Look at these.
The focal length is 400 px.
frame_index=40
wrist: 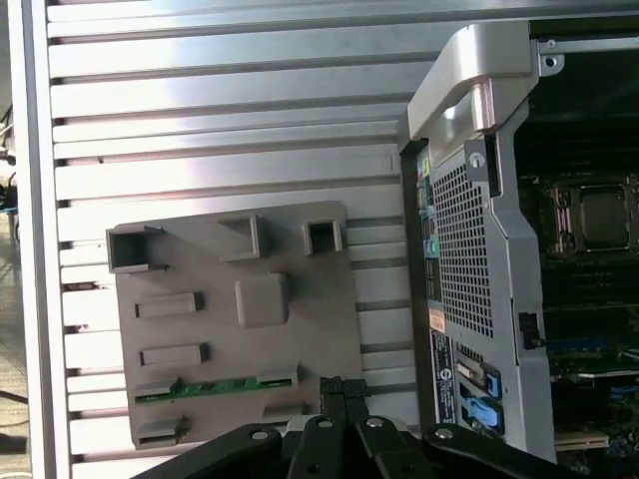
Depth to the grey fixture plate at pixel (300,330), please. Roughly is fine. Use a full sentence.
From the look of it, the grey fixture plate at pixel (300,330) is 366 mm from the camera.
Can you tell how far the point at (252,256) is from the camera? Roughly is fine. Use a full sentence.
The point at (252,256) lies at roughly 329 mm from the camera.
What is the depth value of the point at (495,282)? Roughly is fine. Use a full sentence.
The distance from the camera to the point at (495,282) is 224 mm.
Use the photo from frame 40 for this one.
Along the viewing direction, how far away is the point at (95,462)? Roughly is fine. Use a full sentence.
The camera's distance to the point at (95,462) comes out to 365 mm.
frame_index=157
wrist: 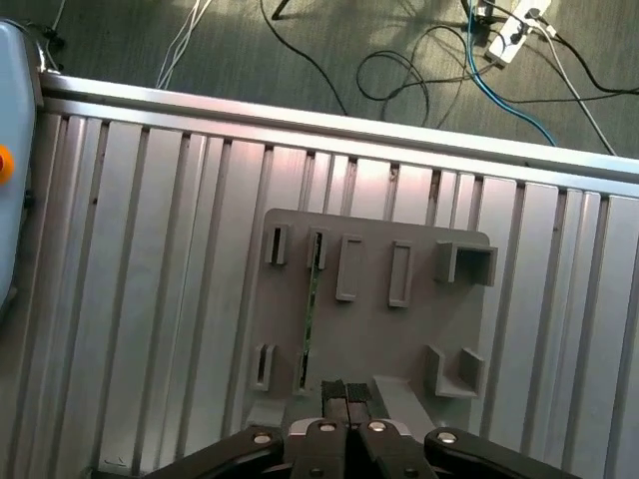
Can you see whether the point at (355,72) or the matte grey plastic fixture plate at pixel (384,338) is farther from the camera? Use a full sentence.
Between the point at (355,72) and the matte grey plastic fixture plate at pixel (384,338), the more distant from the lens is the point at (355,72).
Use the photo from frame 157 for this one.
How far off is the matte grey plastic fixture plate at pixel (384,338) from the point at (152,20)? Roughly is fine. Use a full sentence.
Measured point to point, the point at (152,20) and the matte grey plastic fixture plate at pixel (384,338) are 1316 mm apart.
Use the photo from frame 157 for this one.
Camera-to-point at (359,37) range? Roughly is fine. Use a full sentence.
Along the camera's viewing axis, the point at (359,37) is 1219 mm out.
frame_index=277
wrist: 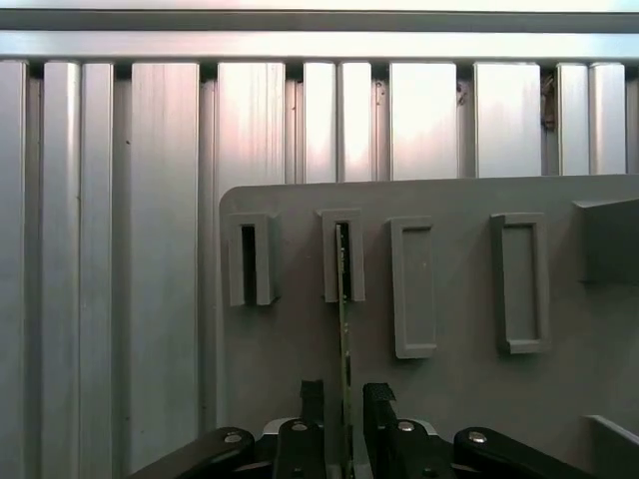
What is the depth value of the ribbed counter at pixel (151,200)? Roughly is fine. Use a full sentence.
From the look of it, the ribbed counter at pixel (151,200) is 181 mm from the camera.
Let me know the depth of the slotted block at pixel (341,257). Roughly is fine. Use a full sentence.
The scene depth at the slotted block at pixel (341,257) is 152 mm.
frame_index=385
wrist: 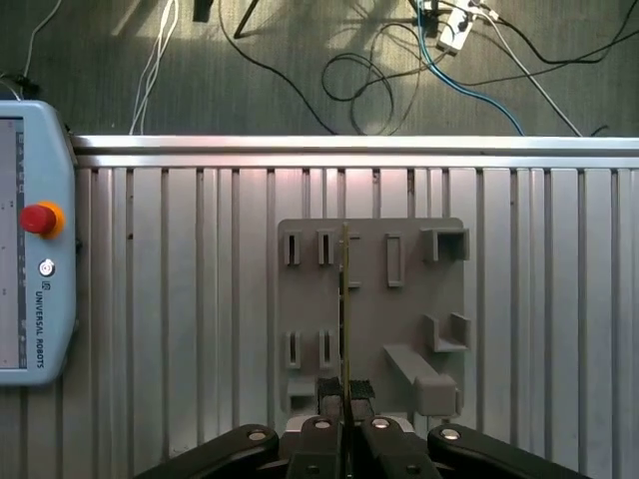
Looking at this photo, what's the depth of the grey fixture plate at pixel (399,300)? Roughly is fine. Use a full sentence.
The grey fixture plate at pixel (399,300) lies at roughly 440 mm from the camera.
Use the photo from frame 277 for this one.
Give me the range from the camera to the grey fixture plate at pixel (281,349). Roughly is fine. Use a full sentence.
The range from the camera to the grey fixture plate at pixel (281,349) is 173 mm.
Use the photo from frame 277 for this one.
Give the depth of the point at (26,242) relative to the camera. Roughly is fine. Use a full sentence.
Measured from the camera, the point at (26,242) is 181 mm away.
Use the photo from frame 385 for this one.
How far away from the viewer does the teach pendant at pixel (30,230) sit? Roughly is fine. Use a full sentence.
The teach pendant at pixel (30,230) appears at a camera distance of 382 mm.
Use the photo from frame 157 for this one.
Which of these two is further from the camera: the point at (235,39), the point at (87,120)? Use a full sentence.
For the point at (235,39) versus the point at (87,120), the deeper object is the point at (235,39).
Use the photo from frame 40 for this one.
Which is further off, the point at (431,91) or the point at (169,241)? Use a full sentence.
Out of the point at (431,91) and the point at (169,241), the one further from the camera is the point at (169,241).
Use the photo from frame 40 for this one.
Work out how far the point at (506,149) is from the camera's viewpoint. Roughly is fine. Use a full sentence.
The camera sees the point at (506,149) at a depth of 226 mm.
